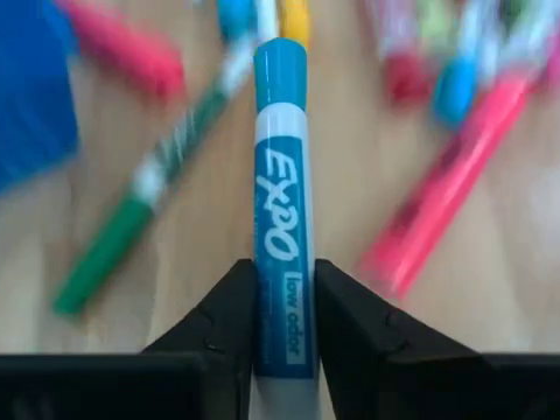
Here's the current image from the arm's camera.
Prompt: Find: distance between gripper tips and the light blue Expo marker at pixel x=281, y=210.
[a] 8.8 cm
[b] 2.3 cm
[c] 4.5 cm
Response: b

